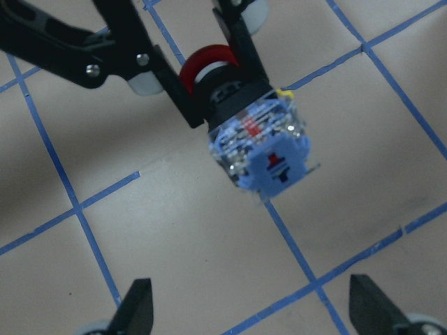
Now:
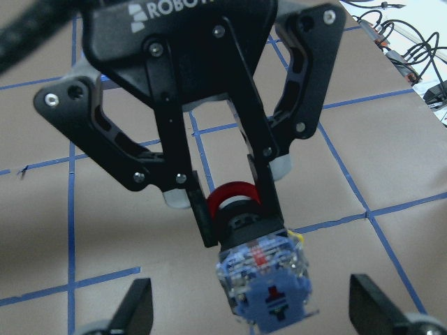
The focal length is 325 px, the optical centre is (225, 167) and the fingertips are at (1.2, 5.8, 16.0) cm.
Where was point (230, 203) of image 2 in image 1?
[207, 74]
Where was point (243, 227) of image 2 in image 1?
[227, 99]
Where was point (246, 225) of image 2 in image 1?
[230, 96]
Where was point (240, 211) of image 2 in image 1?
[219, 80]
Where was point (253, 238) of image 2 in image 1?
[241, 108]
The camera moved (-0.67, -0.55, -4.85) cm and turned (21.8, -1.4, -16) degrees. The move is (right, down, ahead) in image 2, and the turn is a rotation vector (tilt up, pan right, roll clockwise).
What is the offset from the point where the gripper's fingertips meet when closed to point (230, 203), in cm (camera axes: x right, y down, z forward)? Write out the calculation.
In image 1: (207, 74)
Lens distortion: small
Corrected for the turn = (207, 74) rotated by (-21.8, 1.4, 16) degrees = (224, 198)
Parallax in x = 224 - 230 = -6 px, too small to triangulate
Depth by eye ≈ 18.1 cm
Right of the camera = (x - centre x) · depth / focal length = (230 - 225) · 18.1 / 325 = 0.3 cm
Down from the camera = (y - centre y) · depth / focal length = (203 - 167) · 18.1 / 325 = 2.0 cm
From the fingertips = (right, down, depth) - fingertips = (0.3, 2.0, 18.1) - (1.2, 5.8, 16.0) = (-0.9, -3.8, 2.1) cm
If I closed now, would that point be between the fingertips? no
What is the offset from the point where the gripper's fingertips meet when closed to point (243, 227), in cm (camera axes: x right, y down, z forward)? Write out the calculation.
In image 1: (227, 99)
Lens distortion: small
Corrected for the turn = (227, 99) rotated by (-21.8, 1.4, 16) degrees = (236, 227)
Parallax in x = 236 - 243 = -7 px, too small to triangulate
Depth by eye ≈ 15.9 cm
Right of the camera = (x - centre x) · depth / focal length = (243 - 225) · 15.9 / 325 = 0.9 cm
Down from the camera = (y - centre y) · depth / focal length = (227 - 167) · 15.9 / 325 = 2.9 cm
From the fingertips = (right, down, depth) - fingertips = (0.9, 2.9, 15.9) - (1.2, 5.8, 16.0) = (-0.3, -2.9, -0.1) cm
If I closed now, would that point be between the fingertips? no
